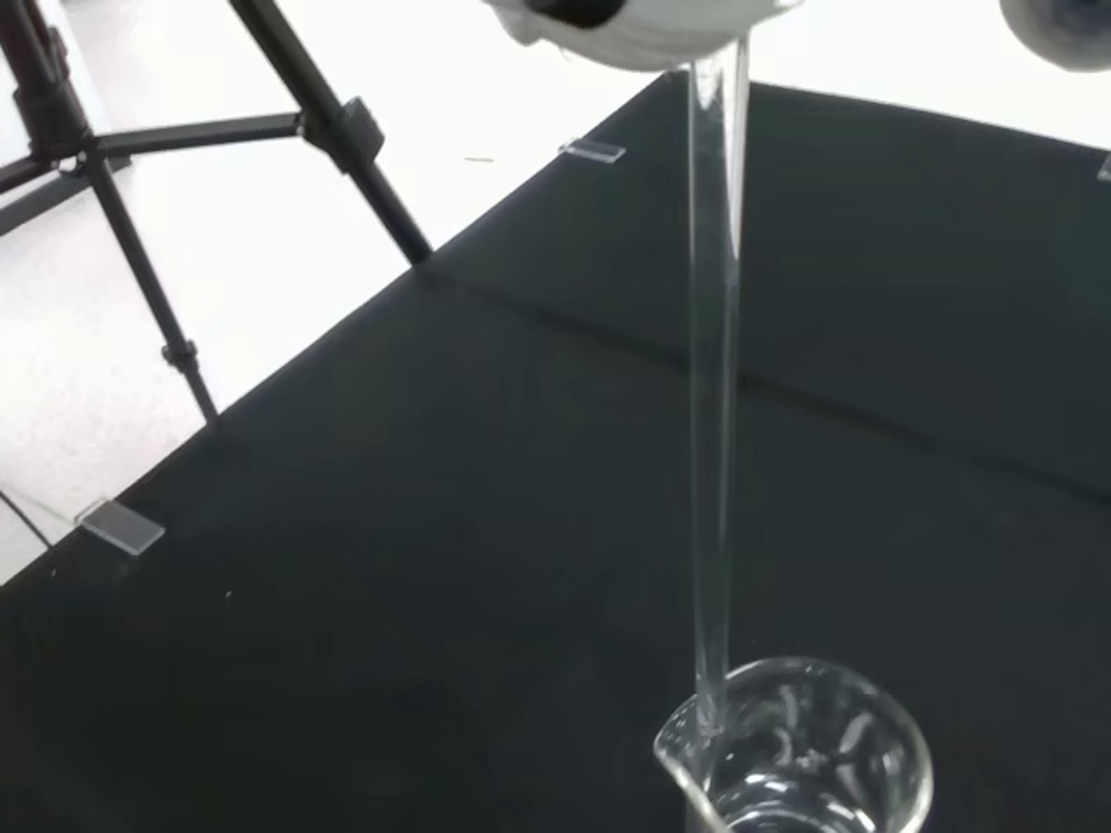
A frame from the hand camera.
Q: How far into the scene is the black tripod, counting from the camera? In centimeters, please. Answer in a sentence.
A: It's 68.4 centimetres away.
